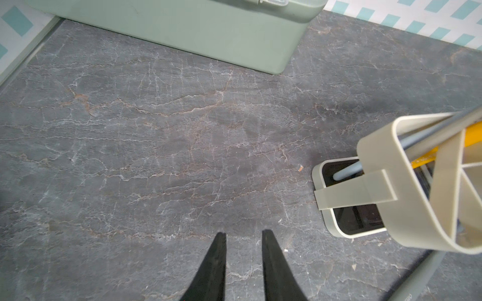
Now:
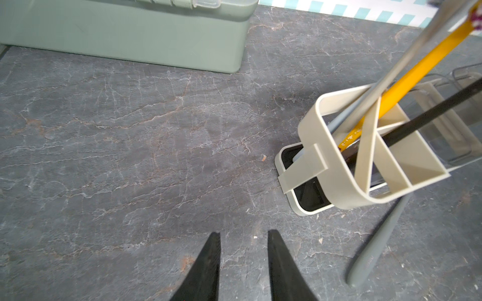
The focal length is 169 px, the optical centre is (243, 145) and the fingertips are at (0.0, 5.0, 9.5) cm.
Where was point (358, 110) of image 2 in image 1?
[433, 139]
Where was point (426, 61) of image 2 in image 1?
out of view
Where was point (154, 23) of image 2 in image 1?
[211, 14]
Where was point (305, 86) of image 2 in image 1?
[349, 99]
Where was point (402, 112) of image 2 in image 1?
out of view
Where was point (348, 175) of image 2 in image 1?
[430, 215]
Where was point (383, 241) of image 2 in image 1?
[424, 281]
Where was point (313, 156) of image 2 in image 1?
[378, 181]
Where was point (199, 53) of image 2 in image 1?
[248, 49]
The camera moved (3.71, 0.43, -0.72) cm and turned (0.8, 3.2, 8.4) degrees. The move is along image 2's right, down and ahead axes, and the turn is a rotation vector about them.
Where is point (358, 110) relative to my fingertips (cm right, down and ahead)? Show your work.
In image 1: (433, 139)
Lens distortion: small
With the camera's turn undone = (433, 139) rotated by (-0.8, -3.2, -8.4) degrees = (410, 116)
Shift in x = 410 - 358 = 52 px
Pixels from centre = 410 - 243 = 167 px
Depth = (focal length * move right - pixels from centre * move ahead) / shift = (169 * 3.71 - 167 * (-0.72)) / 52 = (626.99 - (-120.24)) / 52 = 747.23 / 52 = 14.4 cm
Right of the camera ~ 9.9 cm
Down from the camera ~ -2.8 cm
Offset = (right, down, depth) - fingertips = (9.9, -2.8, 14.4) - (0.0, 5.0, 9.5) = (9.9, -7.8, 4.9) cm
Between the fingers? no
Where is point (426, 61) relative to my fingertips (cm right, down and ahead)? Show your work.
In image 1: out of view, so can't triangulate
Depth ~ 10.8 cm
Right of the camera ~ 11.8 cm
Down from the camera ~ -5.1 cm
Offset = (right, down, depth) - fingertips = (11.8, -5.1, 10.8) - (0.0, 5.0, 9.5) = (11.8, -10.1, 1.3) cm
Between the fingers? no
